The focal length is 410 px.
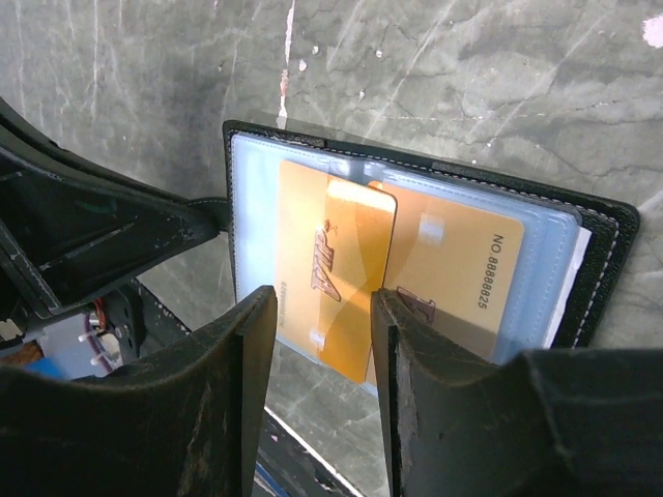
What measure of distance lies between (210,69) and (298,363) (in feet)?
0.507

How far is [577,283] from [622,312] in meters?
0.016

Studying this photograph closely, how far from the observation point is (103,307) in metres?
0.376

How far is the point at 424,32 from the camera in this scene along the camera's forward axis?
12.4cm

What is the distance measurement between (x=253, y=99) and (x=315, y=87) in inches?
1.51

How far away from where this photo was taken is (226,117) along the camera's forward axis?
0.646 feet

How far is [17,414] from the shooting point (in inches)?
1.33

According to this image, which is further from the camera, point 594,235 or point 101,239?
point 101,239

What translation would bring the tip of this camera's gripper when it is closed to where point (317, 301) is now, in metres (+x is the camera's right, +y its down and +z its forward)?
(-0.006, 0.007, 0.023)

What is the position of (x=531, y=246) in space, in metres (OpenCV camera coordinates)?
(0.053, 0.000, 0.111)

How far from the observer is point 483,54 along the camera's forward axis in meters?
0.115

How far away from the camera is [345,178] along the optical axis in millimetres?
146

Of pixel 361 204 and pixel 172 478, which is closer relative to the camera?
pixel 172 478

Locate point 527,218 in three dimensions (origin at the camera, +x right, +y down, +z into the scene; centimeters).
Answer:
(5.1, -0.7, 11.0)

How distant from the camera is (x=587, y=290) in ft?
0.355

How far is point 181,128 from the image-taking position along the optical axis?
225 millimetres

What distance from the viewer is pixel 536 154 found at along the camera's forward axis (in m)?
0.113

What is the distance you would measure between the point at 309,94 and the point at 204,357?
113 millimetres

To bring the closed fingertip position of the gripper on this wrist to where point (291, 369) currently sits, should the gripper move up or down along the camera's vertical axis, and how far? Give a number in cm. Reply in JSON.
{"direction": "down", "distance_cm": 5.1}

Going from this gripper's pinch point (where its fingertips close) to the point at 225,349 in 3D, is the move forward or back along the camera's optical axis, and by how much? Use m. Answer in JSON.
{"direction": "back", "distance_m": 0.060}

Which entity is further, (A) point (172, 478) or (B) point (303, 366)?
(B) point (303, 366)

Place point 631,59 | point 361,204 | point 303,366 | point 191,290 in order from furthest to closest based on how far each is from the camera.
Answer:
point 191,290
point 303,366
point 361,204
point 631,59

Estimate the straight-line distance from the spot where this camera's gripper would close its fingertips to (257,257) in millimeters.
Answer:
56

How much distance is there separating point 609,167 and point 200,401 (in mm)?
109

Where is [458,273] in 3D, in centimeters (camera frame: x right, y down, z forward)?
(3.7, 0.9, 12.7)

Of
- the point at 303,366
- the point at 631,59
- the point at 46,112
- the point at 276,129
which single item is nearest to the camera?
the point at 631,59

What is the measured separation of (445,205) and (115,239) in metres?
0.153
